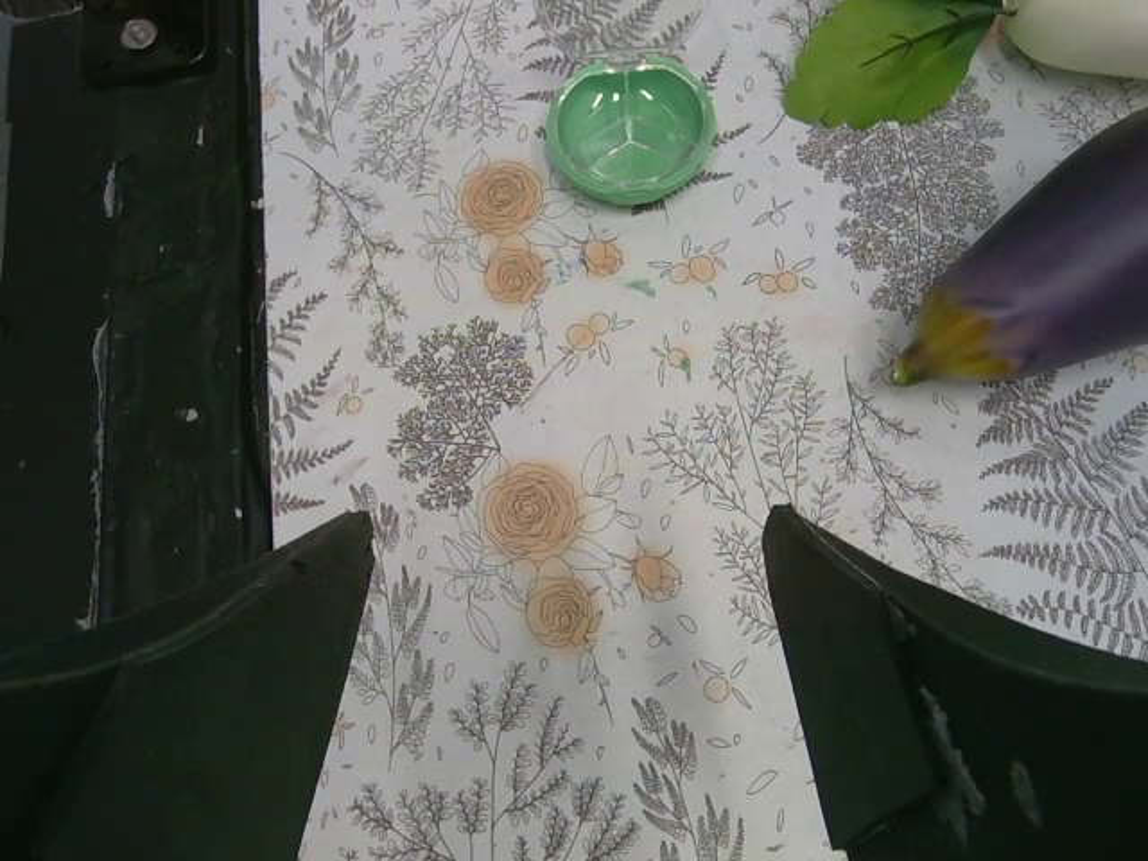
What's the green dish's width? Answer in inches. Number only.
2.9

